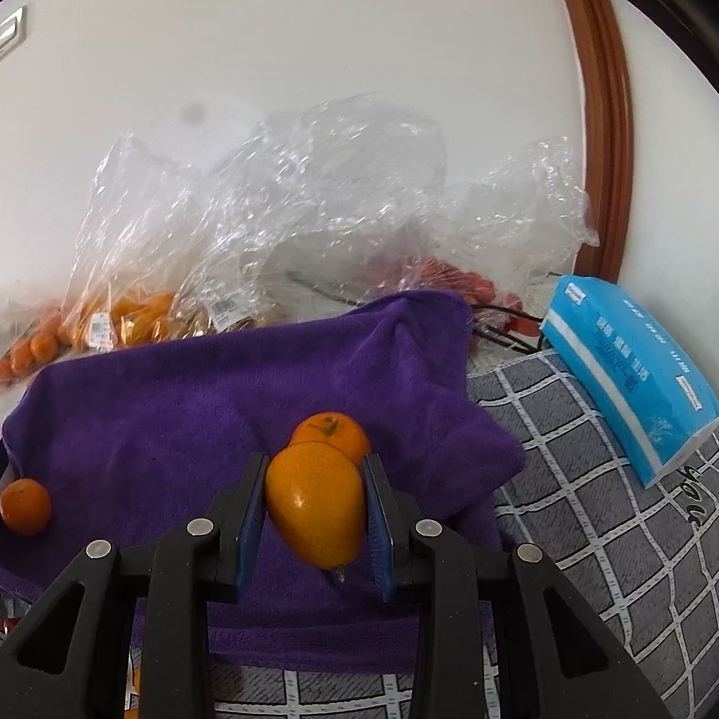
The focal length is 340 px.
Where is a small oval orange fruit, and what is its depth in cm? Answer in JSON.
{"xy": [334, 428], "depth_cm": 16.2}
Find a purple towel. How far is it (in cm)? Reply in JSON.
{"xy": [131, 438], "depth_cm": 22.0}
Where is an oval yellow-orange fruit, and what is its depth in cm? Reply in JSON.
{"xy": [315, 500], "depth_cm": 9.3}
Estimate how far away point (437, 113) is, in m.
0.277
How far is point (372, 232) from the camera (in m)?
0.226
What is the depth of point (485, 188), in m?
0.301
